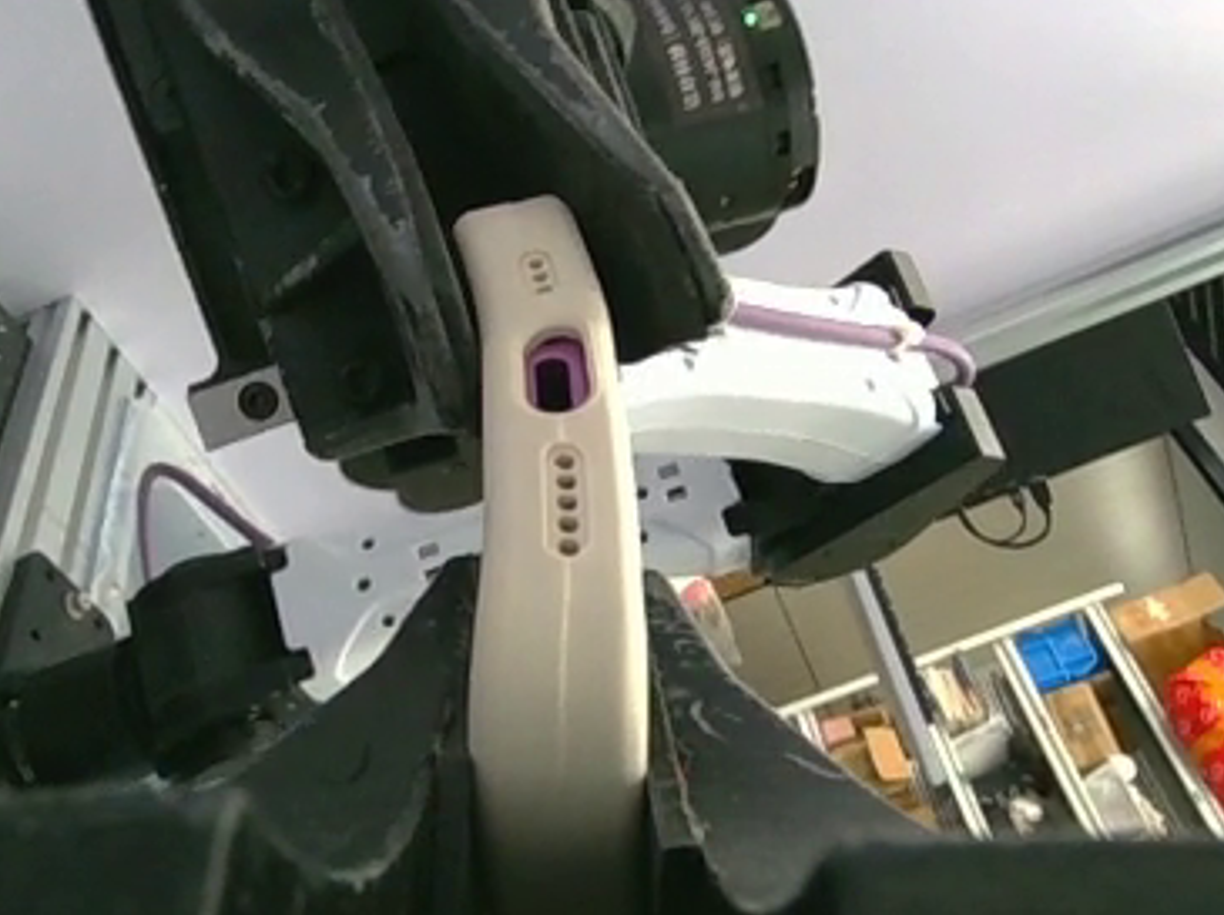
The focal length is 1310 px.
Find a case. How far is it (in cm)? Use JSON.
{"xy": [561, 581], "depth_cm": 9.8}
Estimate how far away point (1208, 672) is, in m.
3.79
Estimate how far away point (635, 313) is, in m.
0.13
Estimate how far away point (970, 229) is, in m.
0.87
